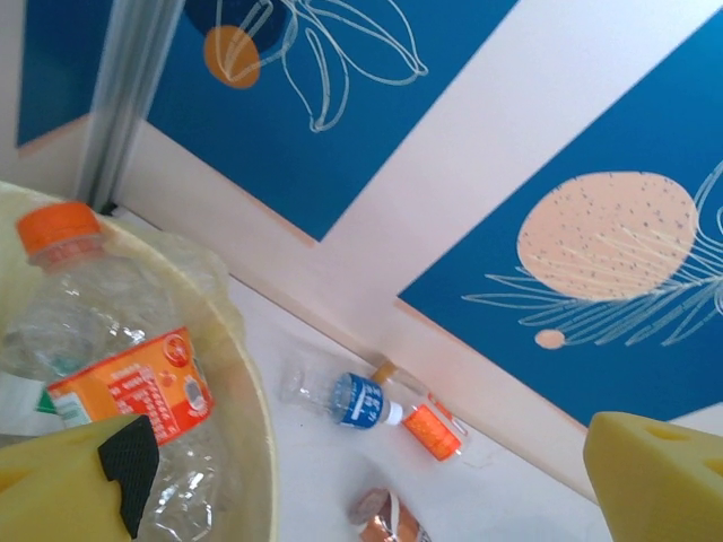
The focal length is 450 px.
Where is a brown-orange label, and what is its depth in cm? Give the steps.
Location: (423, 422)
Edge pixels: (413, 413), (453, 453)
Size in pixels = sqrt((453 - 413)**2 + (453 - 413)**2) = 57 px
Actual size ~ 7.4 cm
Depth = focal length * actual size / size in pixels = 450 * 7.4 / 57 = 58.4 cm
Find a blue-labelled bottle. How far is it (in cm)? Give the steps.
Location: (347, 398)
Edge pixels: (283, 381), (403, 413)
Size in pixels = sqrt((403 - 283)**2 + (413 - 381)**2) = 124 px
Actual size ~ 16.4 cm
Depth = focal length * actual size / size in pixels = 450 * 16.4 / 124 = 59.5 cm
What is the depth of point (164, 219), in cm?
60.1
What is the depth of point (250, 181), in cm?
53.3
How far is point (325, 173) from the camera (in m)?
0.503
